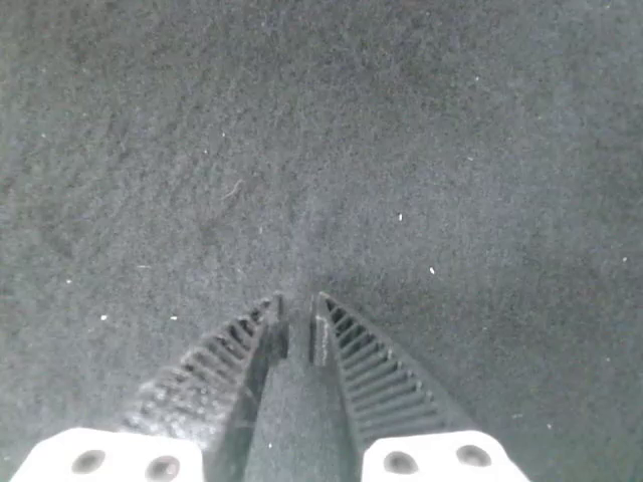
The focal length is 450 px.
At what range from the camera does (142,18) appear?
0.154m

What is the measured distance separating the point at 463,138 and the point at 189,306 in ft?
0.343

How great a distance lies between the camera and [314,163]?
0.488 ft

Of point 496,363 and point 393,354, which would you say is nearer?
point 393,354

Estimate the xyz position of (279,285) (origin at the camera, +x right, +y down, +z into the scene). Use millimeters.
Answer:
(-17, 14, 146)

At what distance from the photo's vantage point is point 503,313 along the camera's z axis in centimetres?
14.6

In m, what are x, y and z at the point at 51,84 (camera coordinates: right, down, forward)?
(-0.095, -0.053, 0.153)

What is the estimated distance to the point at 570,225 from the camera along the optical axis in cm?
14.8

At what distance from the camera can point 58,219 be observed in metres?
0.149

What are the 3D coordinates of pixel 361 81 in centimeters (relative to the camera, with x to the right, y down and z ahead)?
(0.9, -5.3, 15.0)

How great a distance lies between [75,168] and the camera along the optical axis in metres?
0.150

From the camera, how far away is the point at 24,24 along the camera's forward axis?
154mm

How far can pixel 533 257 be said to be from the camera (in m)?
0.152

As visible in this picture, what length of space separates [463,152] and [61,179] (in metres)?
0.133

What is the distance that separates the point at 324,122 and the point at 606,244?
10.0 centimetres

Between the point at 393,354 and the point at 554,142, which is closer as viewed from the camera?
the point at 393,354

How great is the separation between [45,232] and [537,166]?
162 millimetres

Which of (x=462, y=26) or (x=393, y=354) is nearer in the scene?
(x=393, y=354)

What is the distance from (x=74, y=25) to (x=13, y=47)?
0.87 inches

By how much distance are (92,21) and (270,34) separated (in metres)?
0.061

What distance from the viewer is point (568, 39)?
0.150 metres
